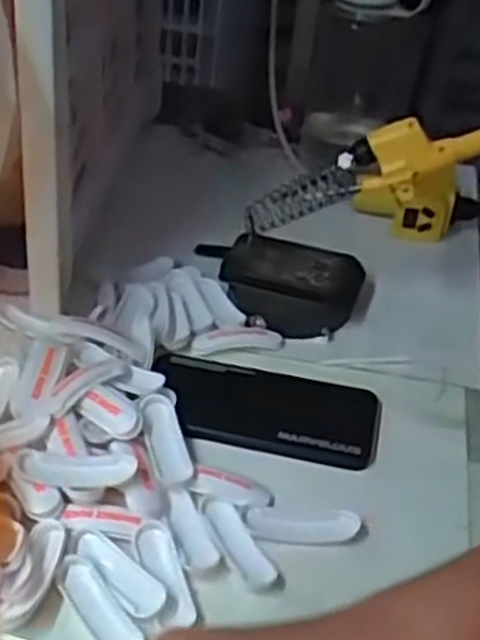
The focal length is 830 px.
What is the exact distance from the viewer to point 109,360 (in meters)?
0.56

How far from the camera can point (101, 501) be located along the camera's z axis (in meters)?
0.48

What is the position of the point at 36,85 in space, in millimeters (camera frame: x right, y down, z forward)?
(-122, -137, 508)

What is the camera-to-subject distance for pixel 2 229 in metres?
0.67

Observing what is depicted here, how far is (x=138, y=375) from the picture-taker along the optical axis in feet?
1.81

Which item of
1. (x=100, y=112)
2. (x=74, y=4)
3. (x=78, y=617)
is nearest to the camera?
(x=78, y=617)

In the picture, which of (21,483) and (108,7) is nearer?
(21,483)

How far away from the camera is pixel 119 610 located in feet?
1.41

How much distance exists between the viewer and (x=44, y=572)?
1.424 feet

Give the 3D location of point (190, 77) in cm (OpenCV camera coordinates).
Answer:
(-10.1, -46.2, 168.8)

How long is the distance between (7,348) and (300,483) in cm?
22.9

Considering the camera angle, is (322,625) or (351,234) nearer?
(322,625)

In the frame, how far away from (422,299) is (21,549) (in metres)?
0.41

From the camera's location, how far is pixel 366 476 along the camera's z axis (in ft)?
1.76

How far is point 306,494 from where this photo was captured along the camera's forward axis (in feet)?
1.70

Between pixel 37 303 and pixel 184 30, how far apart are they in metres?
1.15

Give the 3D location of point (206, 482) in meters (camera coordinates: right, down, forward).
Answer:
(-0.020, 0.100, 0.505)

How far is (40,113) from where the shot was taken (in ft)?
1.71

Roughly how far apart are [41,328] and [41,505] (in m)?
0.16

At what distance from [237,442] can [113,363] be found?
99mm

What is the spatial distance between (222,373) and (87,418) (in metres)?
0.12

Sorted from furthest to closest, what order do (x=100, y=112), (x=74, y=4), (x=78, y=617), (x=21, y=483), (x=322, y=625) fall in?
1. (x=100, y=112)
2. (x=74, y=4)
3. (x=21, y=483)
4. (x=78, y=617)
5. (x=322, y=625)

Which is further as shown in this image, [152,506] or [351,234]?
[351,234]
